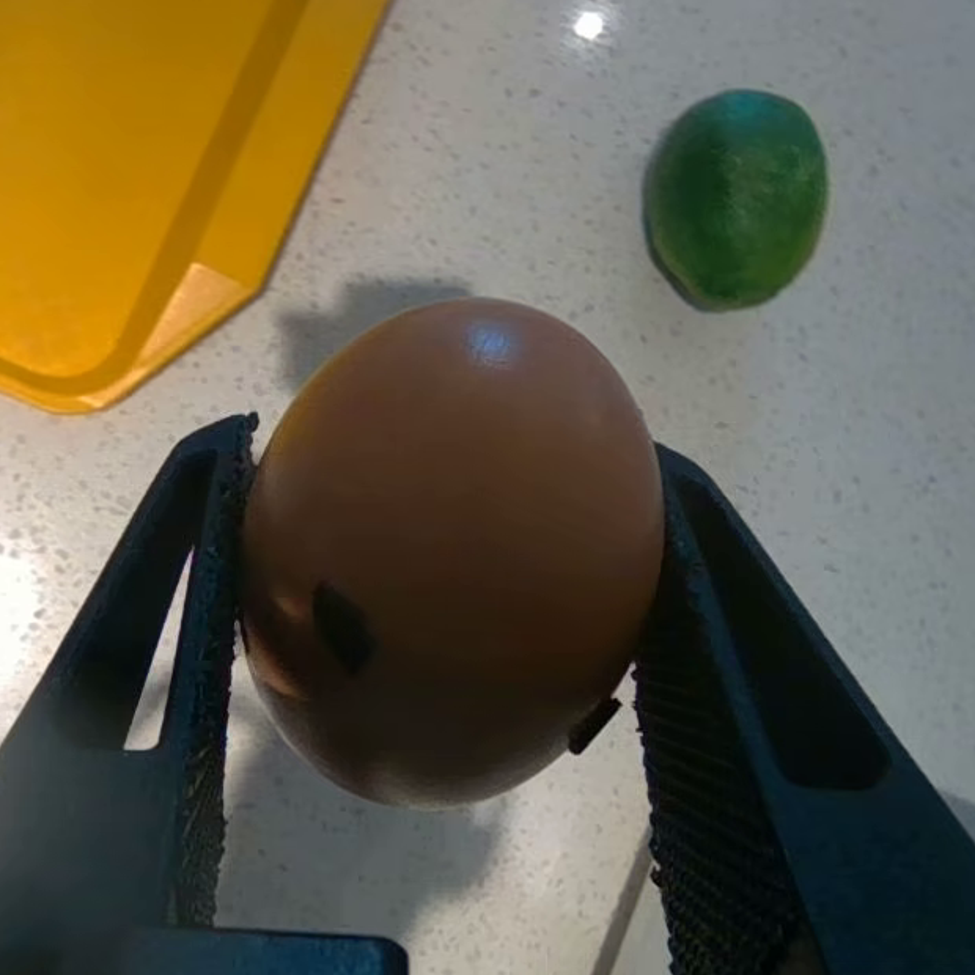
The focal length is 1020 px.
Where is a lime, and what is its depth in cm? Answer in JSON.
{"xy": [735, 197], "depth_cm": 36.8}
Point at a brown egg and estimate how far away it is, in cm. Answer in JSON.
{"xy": [455, 491], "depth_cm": 9.3}
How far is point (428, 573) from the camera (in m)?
0.093
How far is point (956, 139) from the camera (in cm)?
45.0
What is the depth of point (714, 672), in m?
0.088
